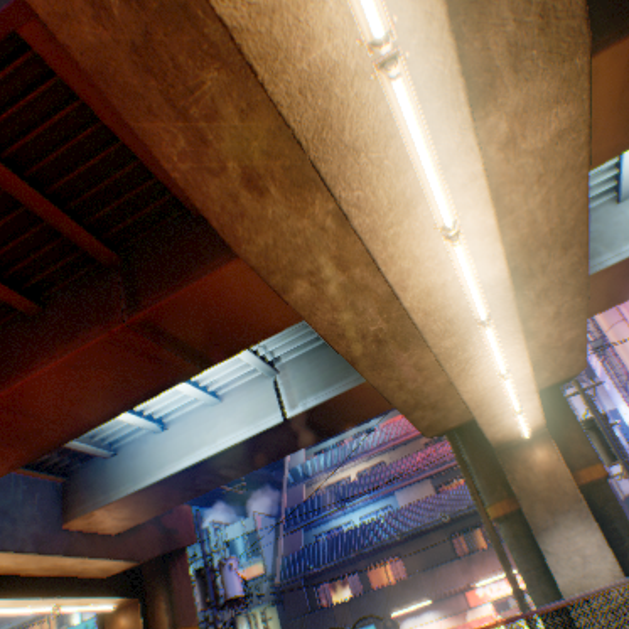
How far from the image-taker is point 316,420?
13.4 meters

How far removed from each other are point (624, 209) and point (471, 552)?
20.9m

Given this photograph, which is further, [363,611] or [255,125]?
[363,611]

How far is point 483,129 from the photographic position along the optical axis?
623cm

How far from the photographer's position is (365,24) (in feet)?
13.9

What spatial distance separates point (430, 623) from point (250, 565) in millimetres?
11945

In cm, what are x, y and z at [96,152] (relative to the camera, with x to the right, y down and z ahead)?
(-311, -227, 811)

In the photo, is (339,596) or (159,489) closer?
(159,489)

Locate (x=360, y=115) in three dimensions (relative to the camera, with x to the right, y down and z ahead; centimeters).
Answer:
(40, -170, 490)

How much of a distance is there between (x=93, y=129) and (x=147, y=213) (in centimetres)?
152

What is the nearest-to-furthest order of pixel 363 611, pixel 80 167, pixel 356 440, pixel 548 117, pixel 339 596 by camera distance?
pixel 548 117 → pixel 80 167 → pixel 363 611 → pixel 339 596 → pixel 356 440

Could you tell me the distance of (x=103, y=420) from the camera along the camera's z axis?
10615 millimetres

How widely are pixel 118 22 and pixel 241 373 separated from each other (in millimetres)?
9381

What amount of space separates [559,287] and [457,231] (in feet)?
13.4

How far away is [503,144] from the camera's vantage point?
21.3 ft

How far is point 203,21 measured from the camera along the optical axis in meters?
5.13

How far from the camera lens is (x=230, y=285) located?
8464 millimetres

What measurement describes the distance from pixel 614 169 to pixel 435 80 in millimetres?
8238

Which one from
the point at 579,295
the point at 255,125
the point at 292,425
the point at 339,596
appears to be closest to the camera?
the point at 255,125

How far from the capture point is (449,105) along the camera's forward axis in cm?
507

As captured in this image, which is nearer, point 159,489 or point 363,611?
point 159,489

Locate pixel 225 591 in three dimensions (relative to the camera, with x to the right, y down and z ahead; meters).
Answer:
(-3.61, 11.23, 20.88)

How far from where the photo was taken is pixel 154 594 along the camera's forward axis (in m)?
17.5
